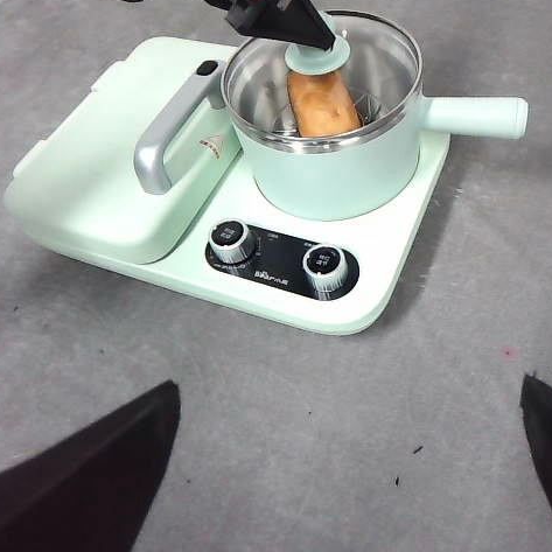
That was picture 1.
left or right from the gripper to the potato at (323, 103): left
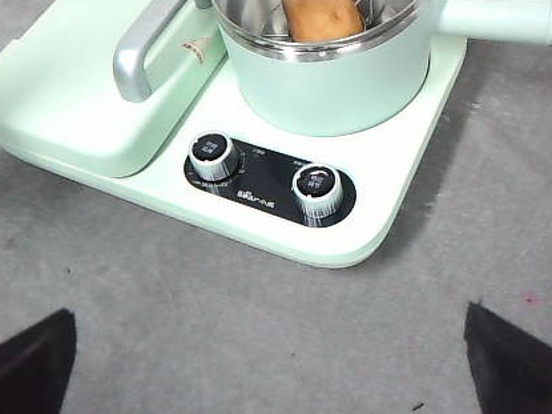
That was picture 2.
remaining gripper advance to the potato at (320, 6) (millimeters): 320
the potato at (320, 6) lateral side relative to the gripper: right
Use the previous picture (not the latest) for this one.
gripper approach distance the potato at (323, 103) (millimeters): 320
